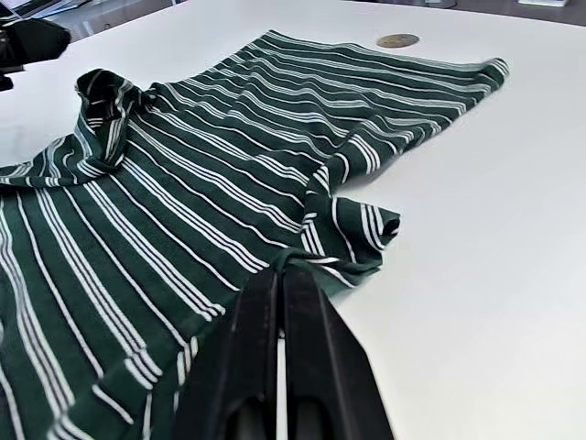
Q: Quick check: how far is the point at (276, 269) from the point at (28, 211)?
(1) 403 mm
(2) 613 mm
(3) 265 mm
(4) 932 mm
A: (3)
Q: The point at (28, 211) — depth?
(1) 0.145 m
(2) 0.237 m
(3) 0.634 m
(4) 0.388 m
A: (2)
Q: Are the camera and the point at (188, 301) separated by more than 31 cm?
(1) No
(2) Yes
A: (1)
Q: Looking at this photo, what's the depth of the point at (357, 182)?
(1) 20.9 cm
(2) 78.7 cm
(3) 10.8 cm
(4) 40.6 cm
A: (1)
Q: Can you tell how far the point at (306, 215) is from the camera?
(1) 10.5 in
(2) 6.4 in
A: (2)
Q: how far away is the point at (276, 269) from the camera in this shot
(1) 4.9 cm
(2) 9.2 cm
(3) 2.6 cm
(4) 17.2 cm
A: (2)
